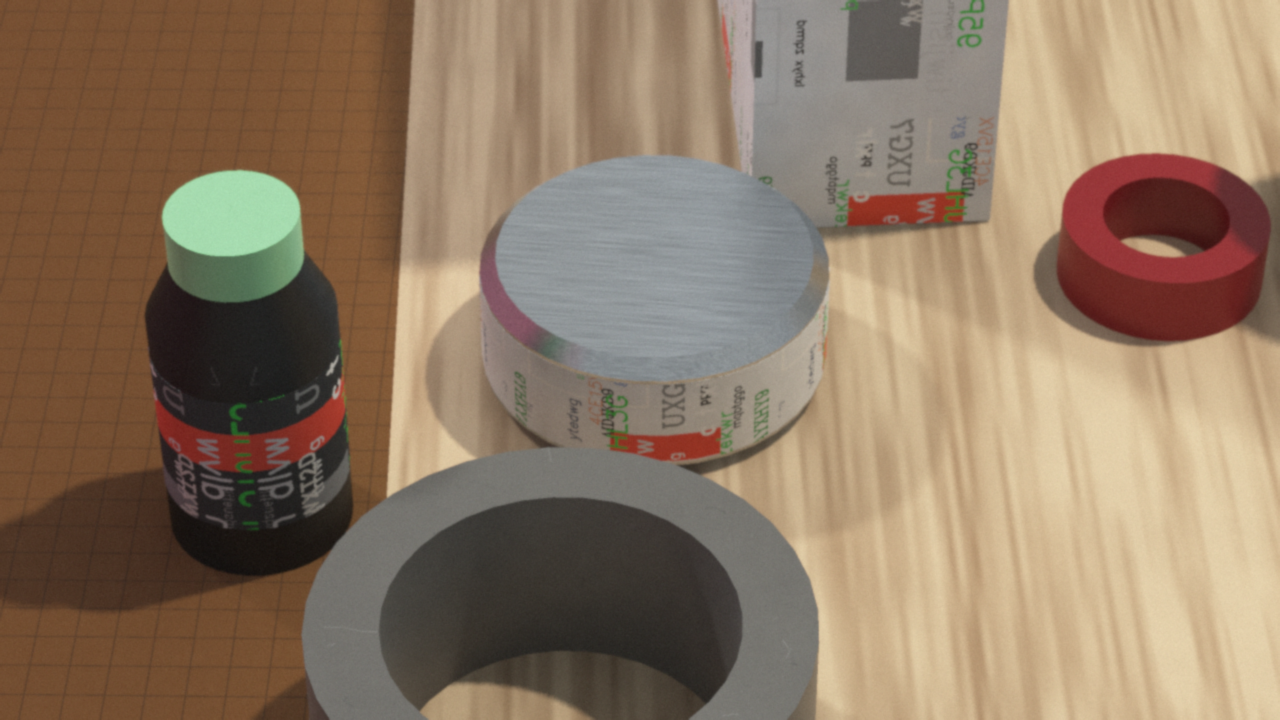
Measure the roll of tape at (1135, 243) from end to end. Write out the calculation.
Physical size ~ 5.1 cm
Endpoints: (1059, 236), (1266, 257)
Size in the image = sqrt((1266 - 1059)**2 + (257 - 236)**2) = 208 px
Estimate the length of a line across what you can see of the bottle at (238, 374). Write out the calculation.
Physical size ~ 4.3 cm
Endpoints: (153, 384), (342, 362)
Size in the image = sqrt((342 - 153)**2 + (384 - 362)**2) = 190 px
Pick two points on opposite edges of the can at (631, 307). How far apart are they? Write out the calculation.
Physical size ~ 8.3 cm
Endpoints: (480, 301), (827, 317)
Size in the image = sqrt((827 - 480)**2 + (317 - 301)**2) = 347 px
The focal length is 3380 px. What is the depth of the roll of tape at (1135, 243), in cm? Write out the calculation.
Depth = focal length * physical size / size in the image = 3380 * 5.1 / 208 = 82.9 cm
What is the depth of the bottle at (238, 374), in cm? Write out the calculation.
Depth = focal length * physical size / size in the image = 3380 * 4.3 / 190 = 76.5 cm
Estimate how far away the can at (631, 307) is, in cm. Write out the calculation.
Depth = focal length * physical size / size in the image = 3380 * 8.3 / 347 = 80.8 cm
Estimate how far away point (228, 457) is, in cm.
75.9
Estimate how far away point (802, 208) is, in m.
0.874
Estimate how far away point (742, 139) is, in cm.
89.0
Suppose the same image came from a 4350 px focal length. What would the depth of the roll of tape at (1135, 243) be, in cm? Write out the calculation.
Depth = focal length * physical size / size in the image = 4350 * 5.1 / 208 = 106.7 cm
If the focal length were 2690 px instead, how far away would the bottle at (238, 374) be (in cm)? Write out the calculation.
Depth = focal length * physical size / size in the image = 2690 * 4.3 / 190 = 60.9 cm
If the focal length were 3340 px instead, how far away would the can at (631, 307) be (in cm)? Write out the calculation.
Depth = focal length * physical size / size in the image = 3340 * 8.3 / 347 = 79.9 cm
